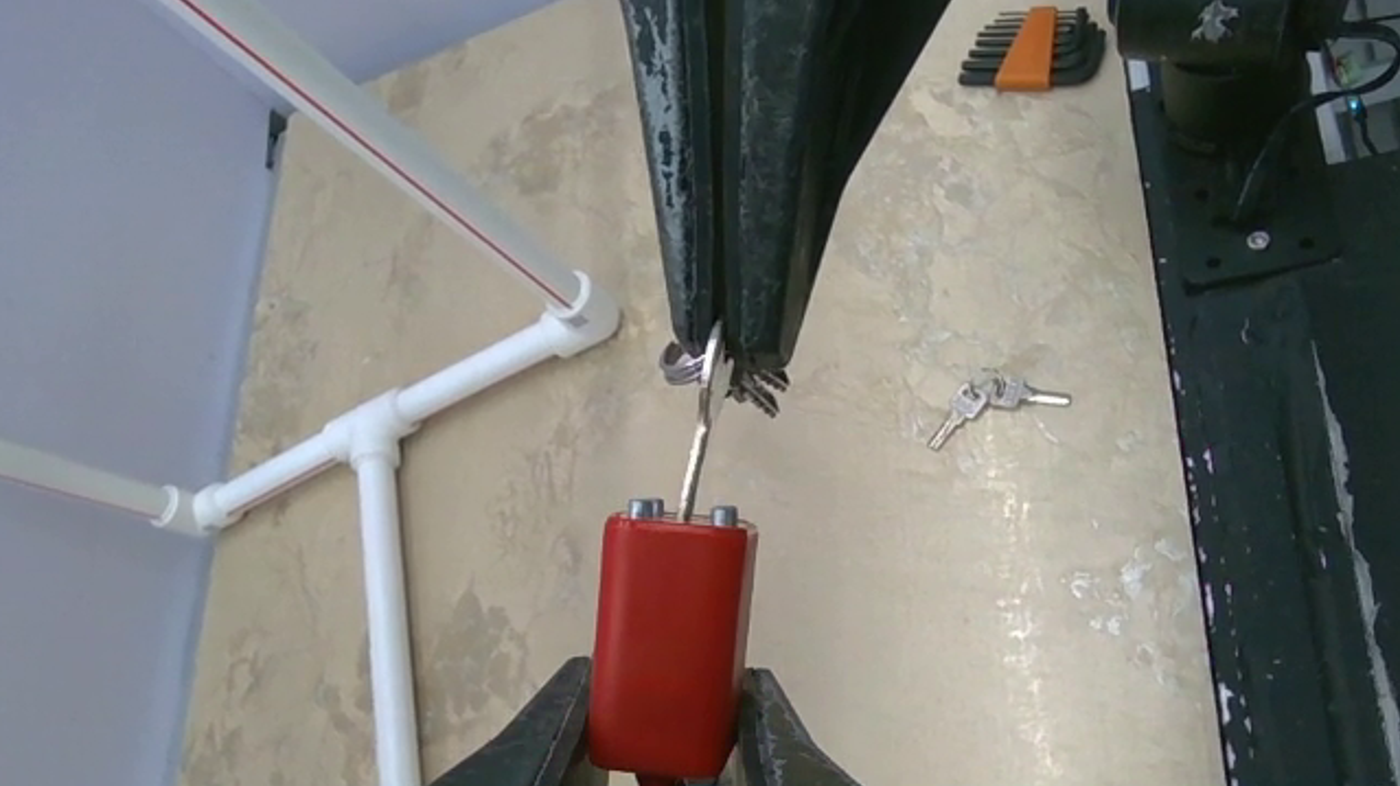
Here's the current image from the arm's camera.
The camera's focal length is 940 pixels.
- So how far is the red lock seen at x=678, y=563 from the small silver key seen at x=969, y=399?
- 43.3cm
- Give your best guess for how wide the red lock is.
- 1.7cm
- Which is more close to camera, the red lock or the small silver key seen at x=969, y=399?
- the red lock
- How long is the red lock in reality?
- 2.9cm
